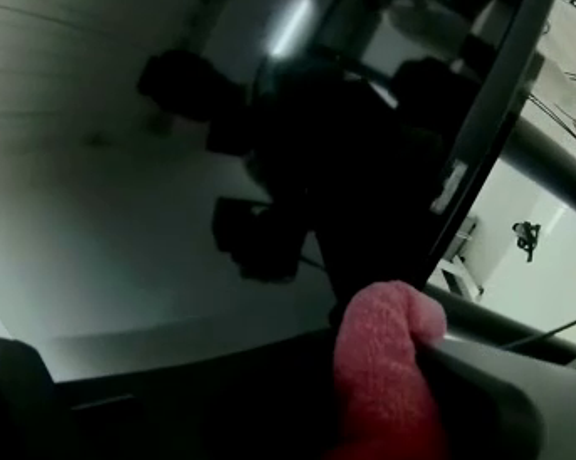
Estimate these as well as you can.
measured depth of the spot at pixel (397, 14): 9.9 cm
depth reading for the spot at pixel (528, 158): 16.6 cm
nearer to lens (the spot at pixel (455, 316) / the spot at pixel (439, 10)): the spot at pixel (439, 10)
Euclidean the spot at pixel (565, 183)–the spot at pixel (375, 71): 24.8 cm
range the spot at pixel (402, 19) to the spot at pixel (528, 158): 19.3 cm
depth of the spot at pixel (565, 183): 15.8 cm
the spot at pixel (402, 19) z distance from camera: 9.9 cm
